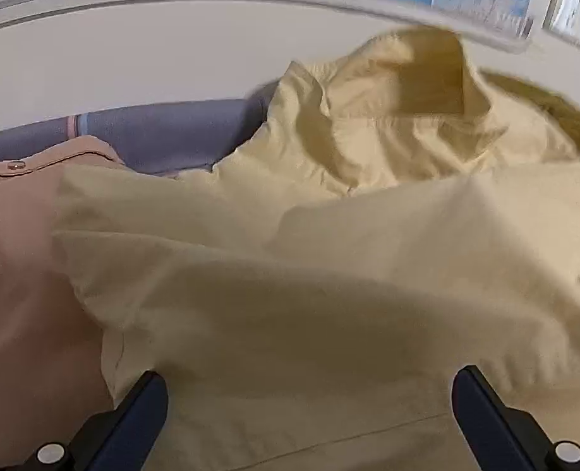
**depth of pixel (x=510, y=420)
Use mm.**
approximately 73 millimeters

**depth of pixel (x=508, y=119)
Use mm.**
approximately 274 millimeters

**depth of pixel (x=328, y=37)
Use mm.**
approximately 316 millimeters

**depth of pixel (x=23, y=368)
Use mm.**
approximately 124 millimeters

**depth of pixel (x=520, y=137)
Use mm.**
approximately 281 millimeters

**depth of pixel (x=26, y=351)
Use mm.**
approximately 128 millimeters

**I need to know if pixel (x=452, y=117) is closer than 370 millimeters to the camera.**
yes

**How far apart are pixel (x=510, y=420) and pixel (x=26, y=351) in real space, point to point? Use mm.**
approximately 170 millimeters

